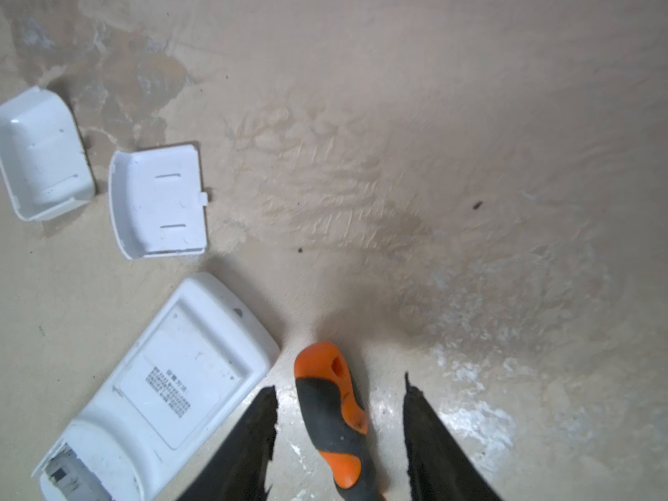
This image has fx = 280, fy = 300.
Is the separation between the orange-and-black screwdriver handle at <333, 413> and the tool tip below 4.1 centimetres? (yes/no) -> yes
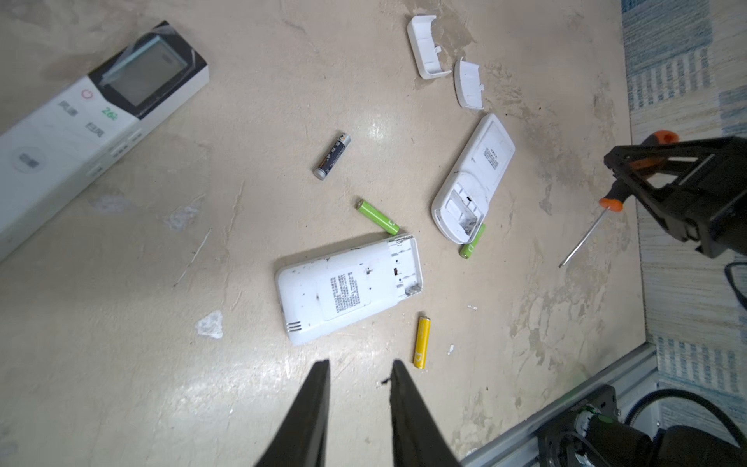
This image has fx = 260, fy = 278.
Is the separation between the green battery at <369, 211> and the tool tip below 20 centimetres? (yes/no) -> yes
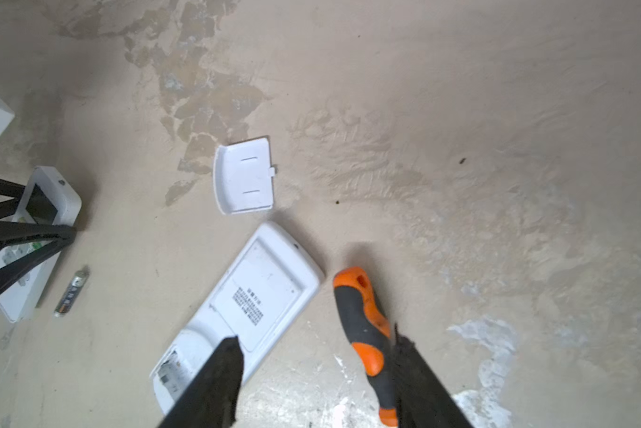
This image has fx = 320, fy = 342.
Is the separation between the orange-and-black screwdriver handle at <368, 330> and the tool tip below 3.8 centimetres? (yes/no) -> no
